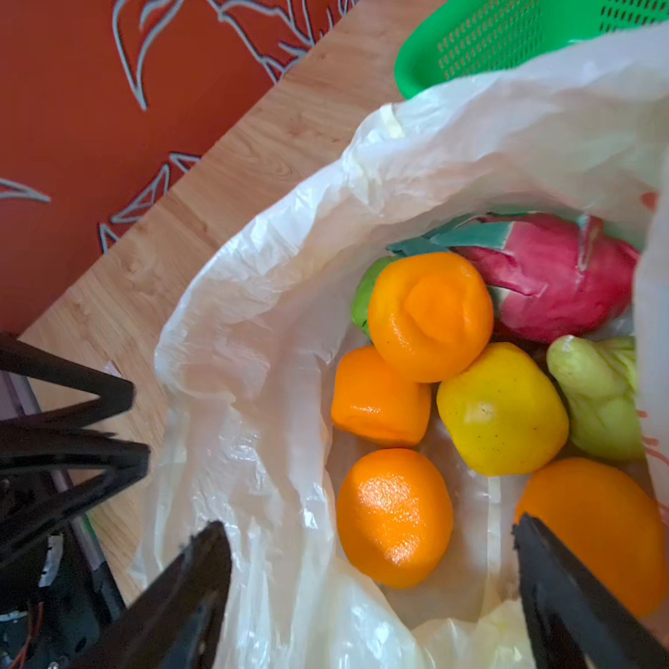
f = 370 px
Aiming the tool tip at the dragon fruit at column 552, row 277 without moving forward requires 110 millimetres right and 9 millimetres up.
To be level with the lemon at column 502, row 408, the gripper must still advance 104 millimetres.
The approach depth from the fingertips to the dragon fruit at column 552, row 277 is about 151 millimetres.
To center on the lemon at column 502, row 408, the arm must translate right.
